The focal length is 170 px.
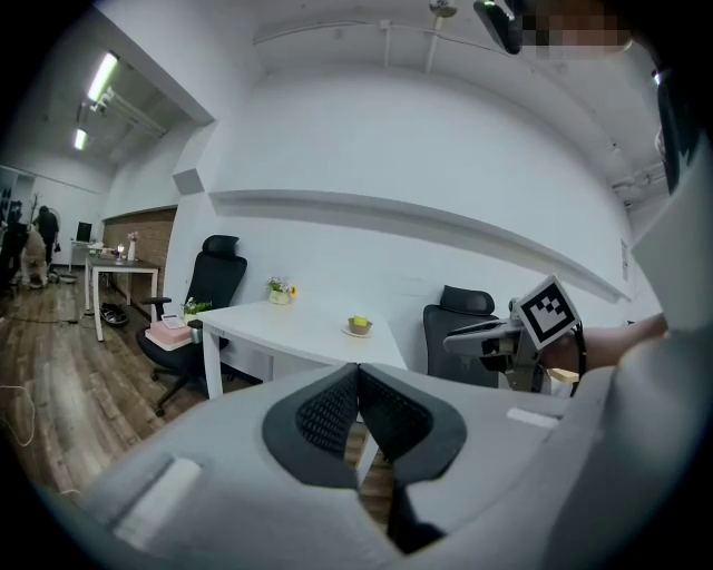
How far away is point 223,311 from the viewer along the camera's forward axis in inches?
25.39

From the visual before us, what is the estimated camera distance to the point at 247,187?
953 millimetres

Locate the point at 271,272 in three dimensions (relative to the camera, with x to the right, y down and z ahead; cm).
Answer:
(-60.1, -7.6, 111.1)

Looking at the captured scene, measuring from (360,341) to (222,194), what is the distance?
145.8cm

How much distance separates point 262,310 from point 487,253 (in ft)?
4.775

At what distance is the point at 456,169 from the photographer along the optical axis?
849 millimetres

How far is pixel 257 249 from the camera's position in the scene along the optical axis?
1.115 metres

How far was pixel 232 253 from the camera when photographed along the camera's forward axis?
1024 millimetres

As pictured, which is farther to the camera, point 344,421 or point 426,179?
point 426,179

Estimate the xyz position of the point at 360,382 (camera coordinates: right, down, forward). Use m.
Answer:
(0.003, 0.064, 0.099)

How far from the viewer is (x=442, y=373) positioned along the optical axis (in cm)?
74.4

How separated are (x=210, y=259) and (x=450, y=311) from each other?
1.685 meters

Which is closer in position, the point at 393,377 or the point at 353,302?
the point at 393,377

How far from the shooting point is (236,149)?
0.961m

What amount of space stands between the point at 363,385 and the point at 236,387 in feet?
5.006

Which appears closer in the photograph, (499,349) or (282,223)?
(499,349)

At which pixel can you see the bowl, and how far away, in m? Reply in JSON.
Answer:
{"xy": [358, 328], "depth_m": 0.716}

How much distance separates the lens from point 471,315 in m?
0.873
